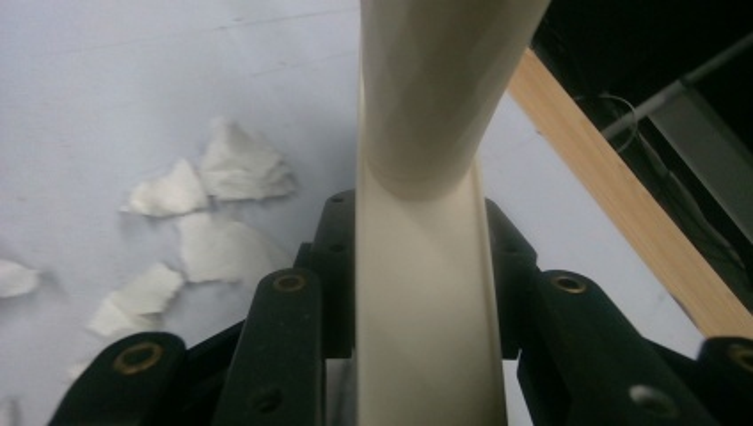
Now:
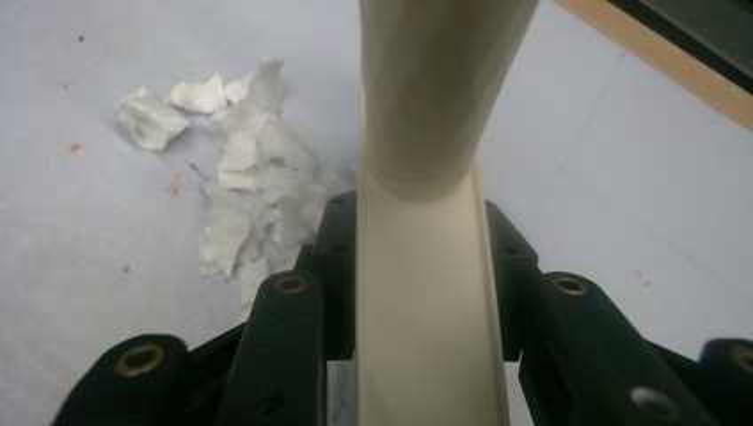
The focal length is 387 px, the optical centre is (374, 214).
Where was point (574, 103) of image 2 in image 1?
hidden
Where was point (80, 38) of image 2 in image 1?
out of view
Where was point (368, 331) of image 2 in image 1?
moved
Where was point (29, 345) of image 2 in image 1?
out of view
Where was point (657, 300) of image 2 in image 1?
out of view
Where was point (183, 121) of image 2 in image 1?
out of view
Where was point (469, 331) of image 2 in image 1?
moved
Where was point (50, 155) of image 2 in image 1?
out of view
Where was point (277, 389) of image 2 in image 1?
on the gripper
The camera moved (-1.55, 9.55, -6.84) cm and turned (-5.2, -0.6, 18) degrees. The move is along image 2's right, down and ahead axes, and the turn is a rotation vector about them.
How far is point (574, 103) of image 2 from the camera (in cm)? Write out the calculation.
In image 1: hidden, so can't triangulate
Estimated depth: about 24.9 cm
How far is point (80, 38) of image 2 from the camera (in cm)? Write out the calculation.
In image 1: out of view, so can't triangulate
Estimated depth: about 18.3 cm
